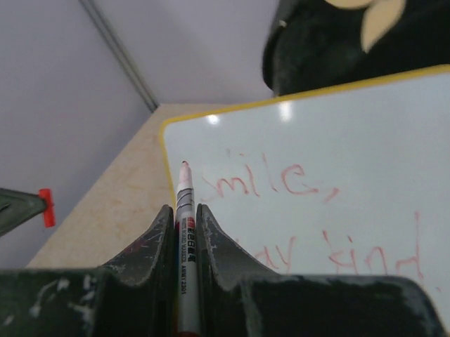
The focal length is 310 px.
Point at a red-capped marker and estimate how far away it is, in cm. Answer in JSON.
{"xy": [43, 192], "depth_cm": 32.5}
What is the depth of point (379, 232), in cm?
32.7
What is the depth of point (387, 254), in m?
0.328
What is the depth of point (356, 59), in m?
0.390
